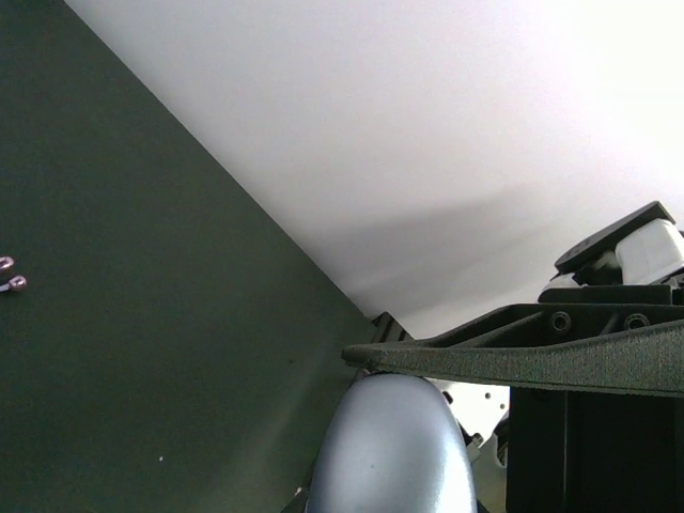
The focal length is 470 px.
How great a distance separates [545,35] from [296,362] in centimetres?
49.3

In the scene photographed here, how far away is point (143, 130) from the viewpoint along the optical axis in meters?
0.627

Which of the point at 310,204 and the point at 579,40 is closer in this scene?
the point at 579,40

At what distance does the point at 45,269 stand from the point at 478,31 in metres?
0.530

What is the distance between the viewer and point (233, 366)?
48.9 centimetres

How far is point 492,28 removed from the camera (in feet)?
1.821

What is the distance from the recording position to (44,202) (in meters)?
0.457

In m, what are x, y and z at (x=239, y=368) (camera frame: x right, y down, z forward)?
(-0.105, 0.116, 0.493)

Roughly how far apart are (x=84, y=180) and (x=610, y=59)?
60.9 centimetres

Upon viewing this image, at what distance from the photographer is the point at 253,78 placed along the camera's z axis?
0.671 m

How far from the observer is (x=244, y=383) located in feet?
1.594

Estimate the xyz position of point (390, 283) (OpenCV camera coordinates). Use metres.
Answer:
(0.078, 0.043, 0.728)

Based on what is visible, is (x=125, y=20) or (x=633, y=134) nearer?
(x=633, y=134)

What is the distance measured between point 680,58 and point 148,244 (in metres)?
0.639

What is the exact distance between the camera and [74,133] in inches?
21.24

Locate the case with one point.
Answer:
(388, 450)

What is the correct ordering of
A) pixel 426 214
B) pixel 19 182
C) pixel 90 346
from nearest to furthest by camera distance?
pixel 90 346, pixel 19 182, pixel 426 214

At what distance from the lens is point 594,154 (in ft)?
1.872
